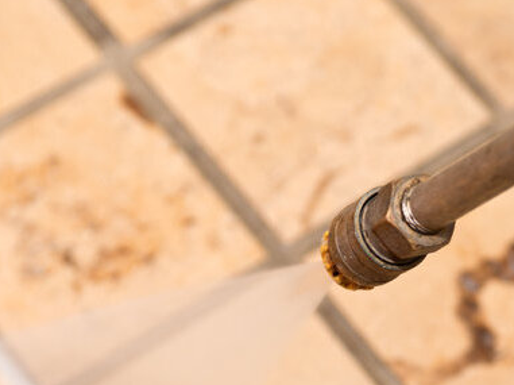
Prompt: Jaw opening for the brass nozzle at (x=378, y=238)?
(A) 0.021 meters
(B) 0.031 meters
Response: (B)

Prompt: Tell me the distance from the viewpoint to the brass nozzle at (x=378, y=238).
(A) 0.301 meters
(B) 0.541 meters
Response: (B)

